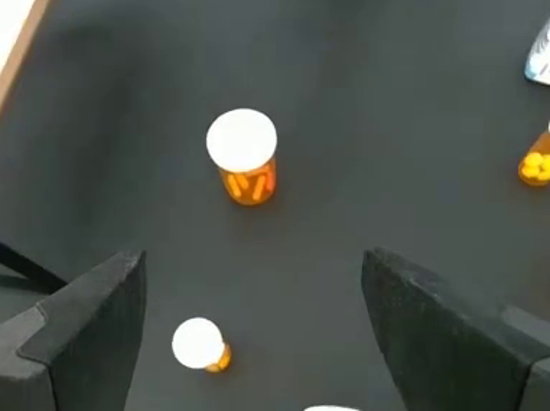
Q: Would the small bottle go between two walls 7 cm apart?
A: Yes.
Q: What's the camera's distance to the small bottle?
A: Around 26.2 cm.
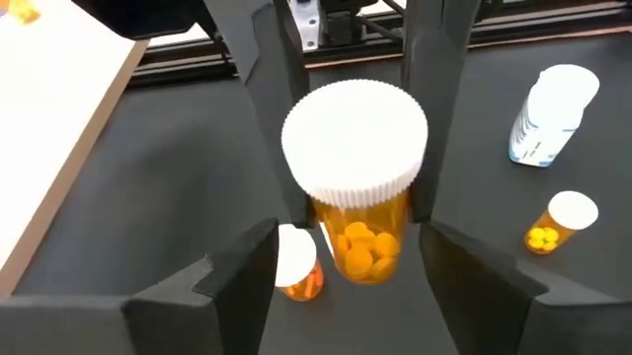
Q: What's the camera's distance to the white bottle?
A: Around 25.9 cm.
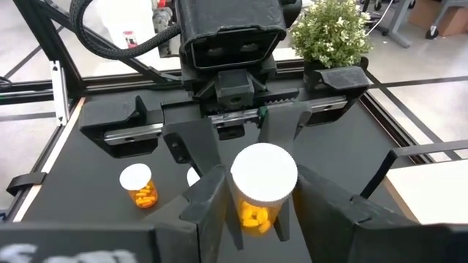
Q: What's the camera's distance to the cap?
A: Around 9.6 cm.
